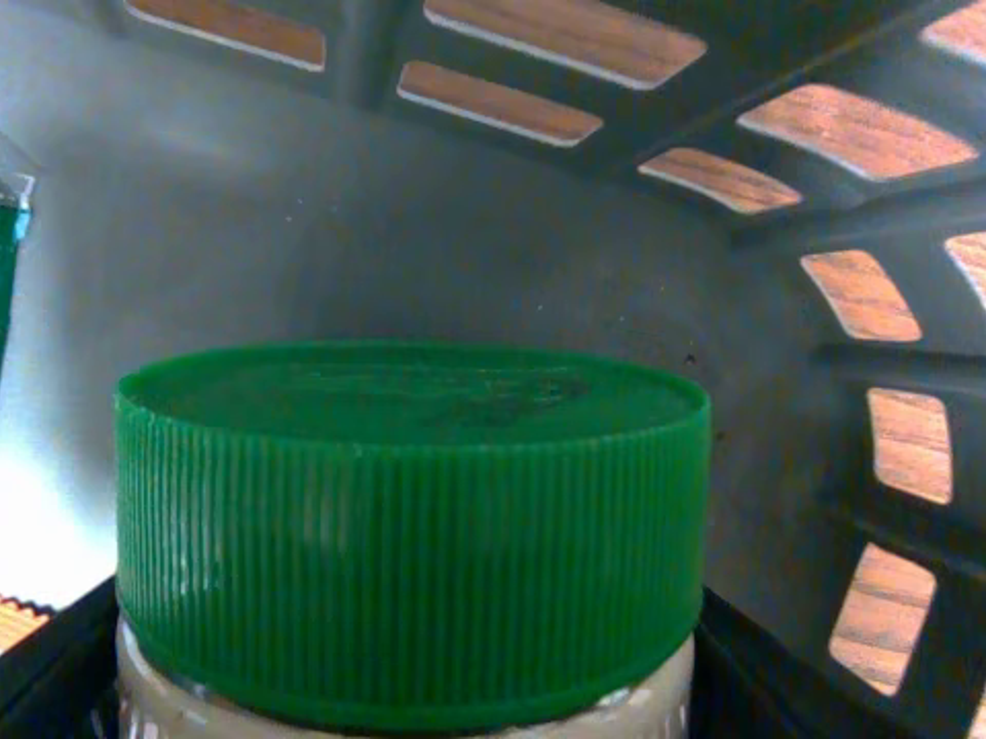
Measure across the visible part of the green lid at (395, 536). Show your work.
Actual span ≈ 6.1 cm
Endpoints: (120, 536), (699, 536)
Span in the image = 699 - 120 = 579 px
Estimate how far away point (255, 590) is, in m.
0.059
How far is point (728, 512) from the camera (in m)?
0.120
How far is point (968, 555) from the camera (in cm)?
9.4
